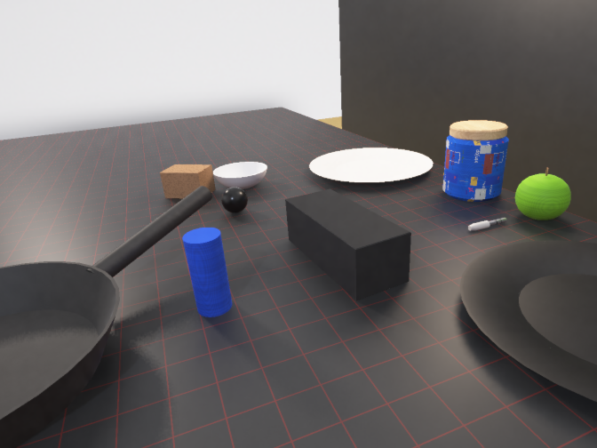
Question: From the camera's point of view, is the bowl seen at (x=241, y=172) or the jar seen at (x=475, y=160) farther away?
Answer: The bowl

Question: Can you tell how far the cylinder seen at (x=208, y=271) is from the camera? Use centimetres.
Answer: 37.3 cm

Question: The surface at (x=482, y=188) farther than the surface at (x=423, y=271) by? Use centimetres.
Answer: 15.1 cm

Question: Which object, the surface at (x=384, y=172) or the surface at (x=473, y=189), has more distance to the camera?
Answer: The surface at (x=384, y=172)

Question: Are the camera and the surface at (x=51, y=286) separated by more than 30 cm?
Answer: Yes

